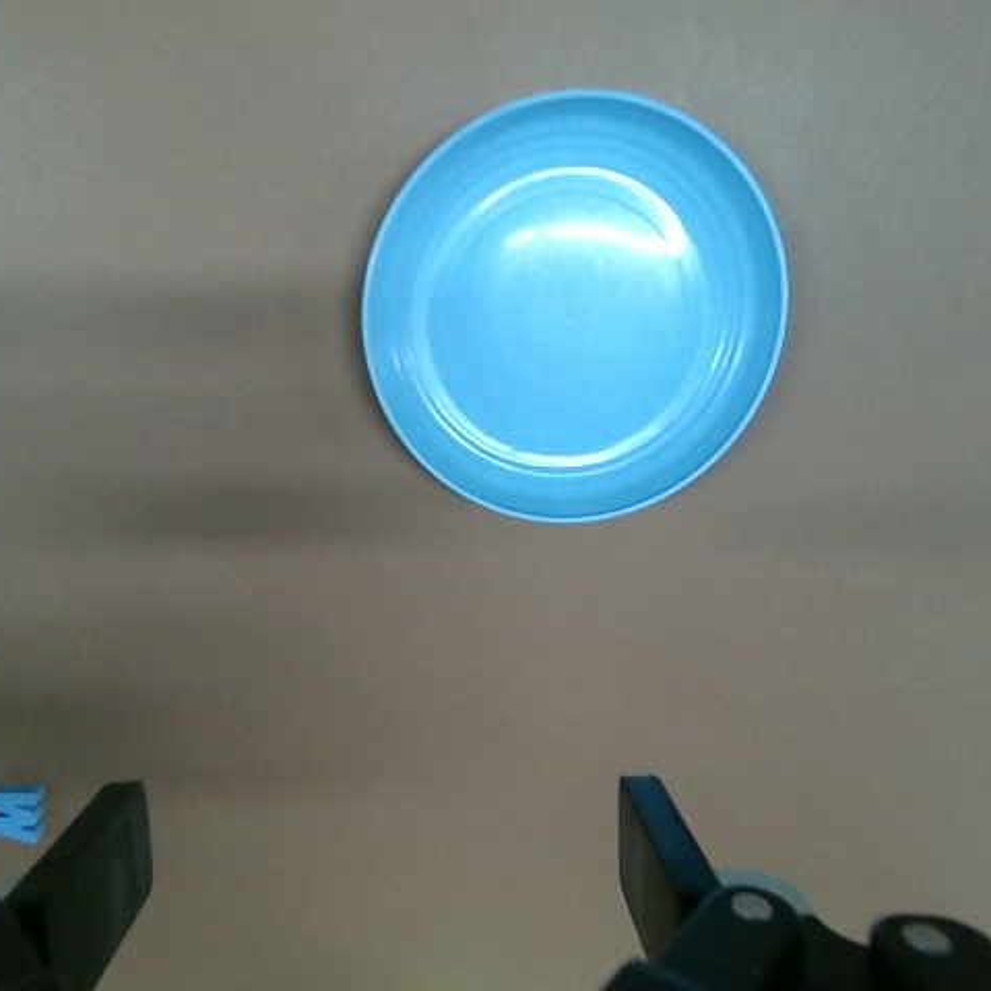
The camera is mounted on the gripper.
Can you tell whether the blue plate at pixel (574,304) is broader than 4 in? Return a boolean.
True
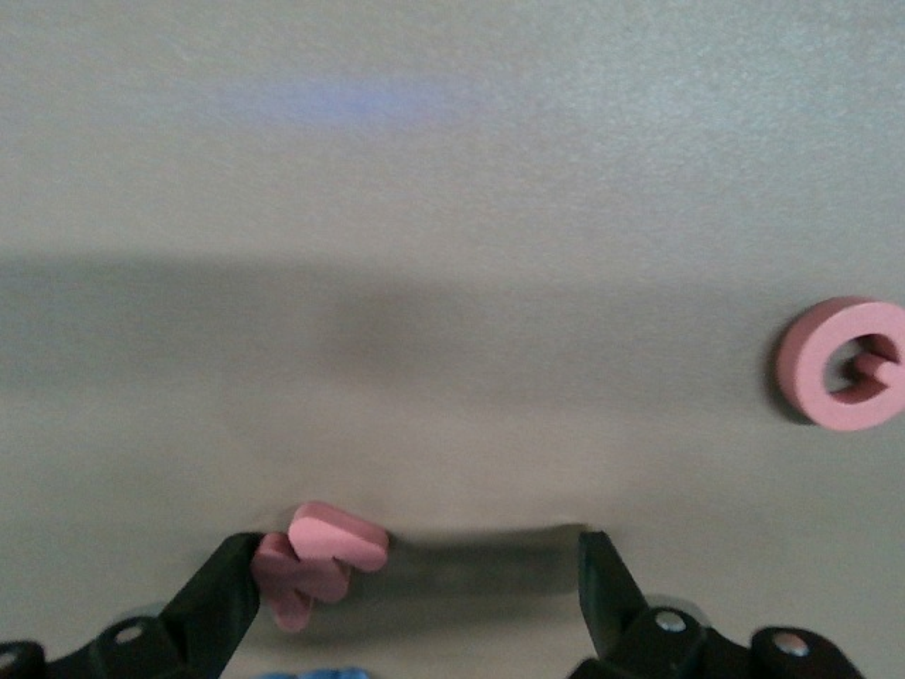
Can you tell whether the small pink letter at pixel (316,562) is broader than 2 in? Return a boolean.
False
